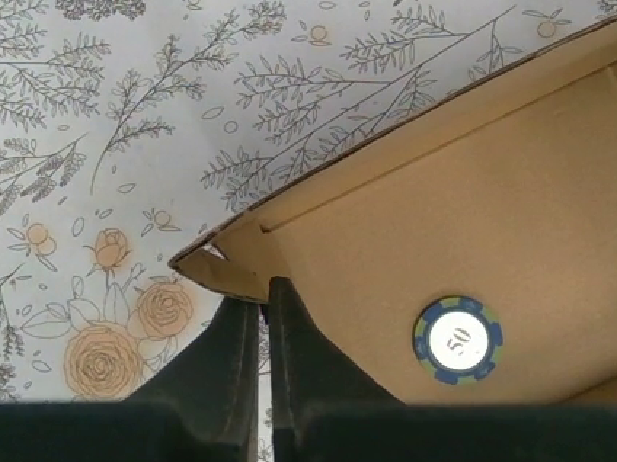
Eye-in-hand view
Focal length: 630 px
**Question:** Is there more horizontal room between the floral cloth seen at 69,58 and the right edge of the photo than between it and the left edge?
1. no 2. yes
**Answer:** 2. yes

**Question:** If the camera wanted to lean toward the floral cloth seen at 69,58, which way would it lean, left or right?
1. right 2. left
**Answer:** 2. left

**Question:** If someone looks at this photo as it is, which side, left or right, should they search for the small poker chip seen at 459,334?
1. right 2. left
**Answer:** 1. right

